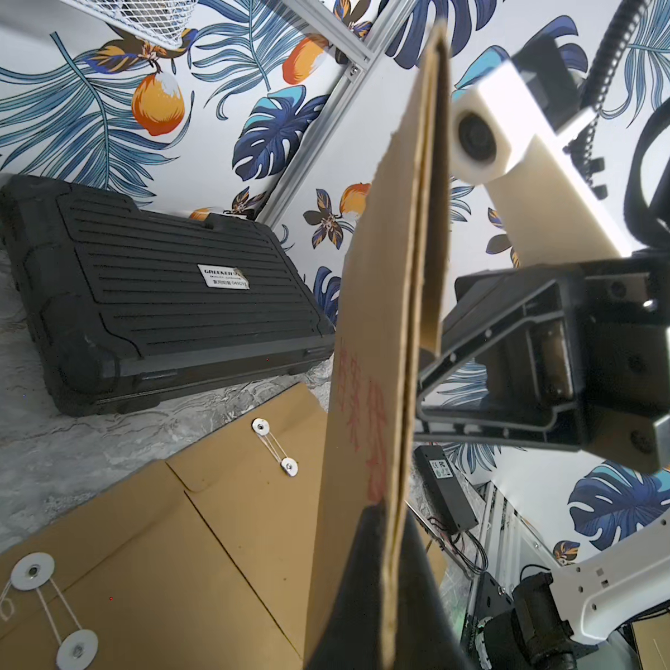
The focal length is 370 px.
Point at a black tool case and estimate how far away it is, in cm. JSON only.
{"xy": [170, 305], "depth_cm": 43.8}
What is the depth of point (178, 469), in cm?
40.3
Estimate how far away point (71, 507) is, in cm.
32.5
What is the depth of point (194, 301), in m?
0.47
